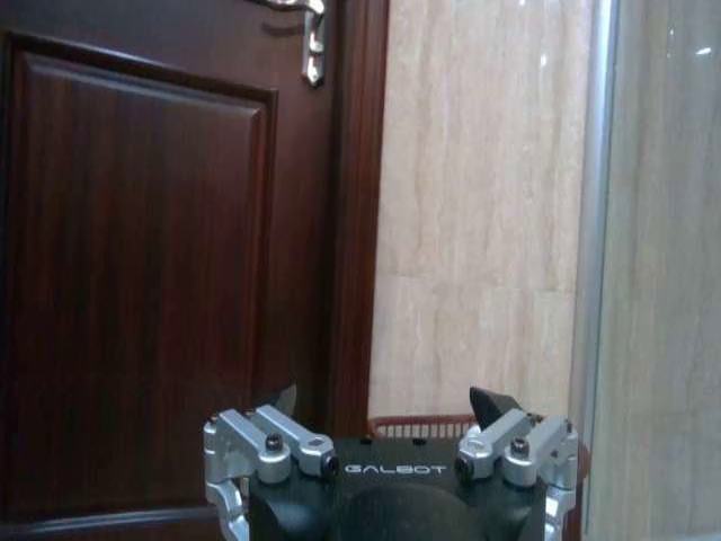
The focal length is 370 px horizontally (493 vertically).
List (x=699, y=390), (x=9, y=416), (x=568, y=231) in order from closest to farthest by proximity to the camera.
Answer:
(x=9, y=416), (x=568, y=231), (x=699, y=390)

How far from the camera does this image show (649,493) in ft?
2.925

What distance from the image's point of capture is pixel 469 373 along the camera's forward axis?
755 mm

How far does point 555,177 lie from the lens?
827mm

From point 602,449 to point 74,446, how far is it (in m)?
1.100

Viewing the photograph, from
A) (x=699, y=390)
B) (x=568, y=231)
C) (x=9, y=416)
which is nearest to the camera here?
(x=9, y=416)

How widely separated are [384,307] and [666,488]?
81.0cm

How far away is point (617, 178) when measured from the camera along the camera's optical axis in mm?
856

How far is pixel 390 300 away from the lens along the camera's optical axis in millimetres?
708

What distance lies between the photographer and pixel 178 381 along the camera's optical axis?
2.266 feet

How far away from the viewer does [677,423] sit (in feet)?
3.013

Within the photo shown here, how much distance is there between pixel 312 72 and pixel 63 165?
46.4 cm

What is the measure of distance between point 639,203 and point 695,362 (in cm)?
36.1

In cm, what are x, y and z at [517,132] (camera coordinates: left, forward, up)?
(-32.7, 79.5, 23.2)

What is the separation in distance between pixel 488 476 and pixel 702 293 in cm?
120.6

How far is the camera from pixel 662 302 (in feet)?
3.003

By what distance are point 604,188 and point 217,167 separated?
830mm

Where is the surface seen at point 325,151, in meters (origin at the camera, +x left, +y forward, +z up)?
(0.088, 0.762, 0.192)

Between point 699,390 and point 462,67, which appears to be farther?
point 699,390

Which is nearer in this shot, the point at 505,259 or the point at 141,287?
the point at 141,287

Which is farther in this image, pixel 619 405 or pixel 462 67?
pixel 619 405

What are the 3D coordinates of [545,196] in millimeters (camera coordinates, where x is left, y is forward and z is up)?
(-400, 818, 131)

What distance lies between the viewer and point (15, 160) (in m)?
0.609
